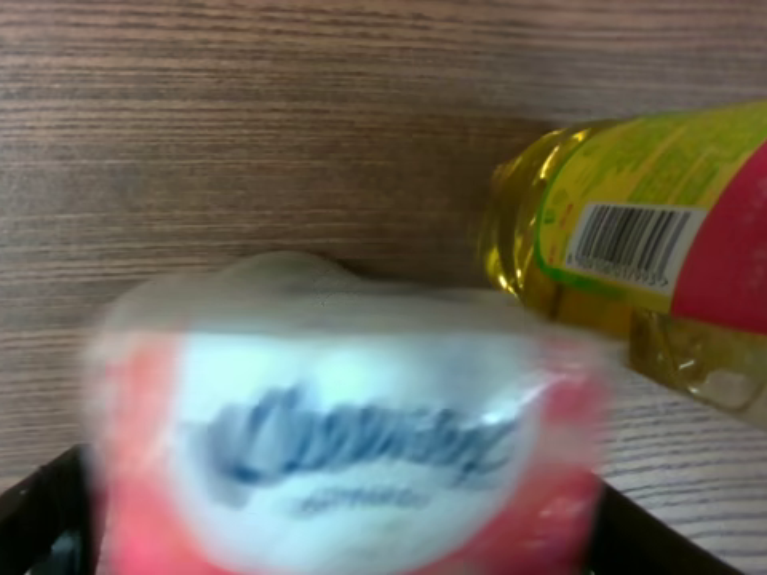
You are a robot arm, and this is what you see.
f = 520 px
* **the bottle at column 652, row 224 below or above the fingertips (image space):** above
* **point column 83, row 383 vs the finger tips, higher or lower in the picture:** higher
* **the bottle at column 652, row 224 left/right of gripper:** right
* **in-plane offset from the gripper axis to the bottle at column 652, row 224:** 6.9 centimeters to the right and 3.9 centimeters up
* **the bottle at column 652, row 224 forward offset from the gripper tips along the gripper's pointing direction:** 2.7 centimeters
